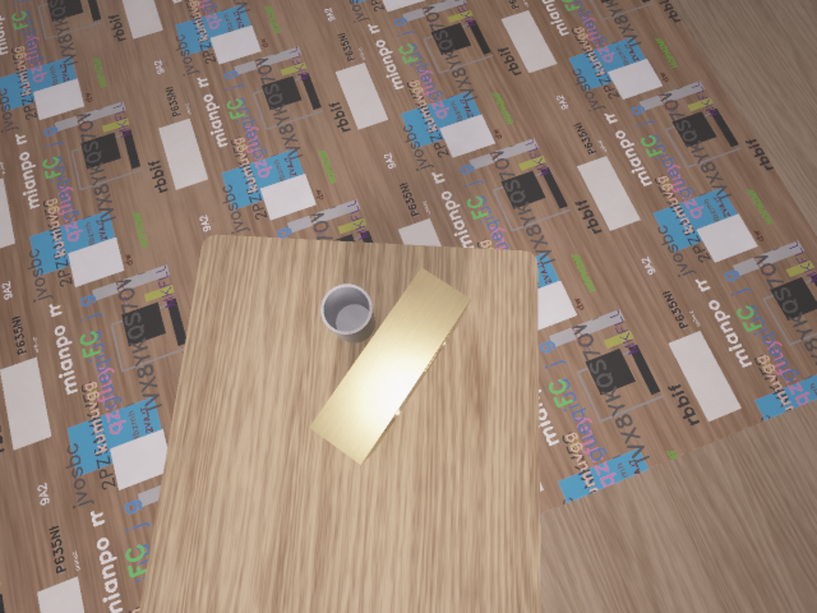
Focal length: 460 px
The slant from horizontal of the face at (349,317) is 0°.
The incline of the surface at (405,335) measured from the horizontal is 0°.
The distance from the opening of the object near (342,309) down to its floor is 6.4 centimetres.
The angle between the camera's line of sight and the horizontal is 77°.
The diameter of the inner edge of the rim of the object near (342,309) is 4.5 centimetres.
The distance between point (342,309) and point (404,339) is 15.1 centimetres.
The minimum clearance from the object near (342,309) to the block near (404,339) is 2.1 centimetres.
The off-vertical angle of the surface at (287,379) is 90°.
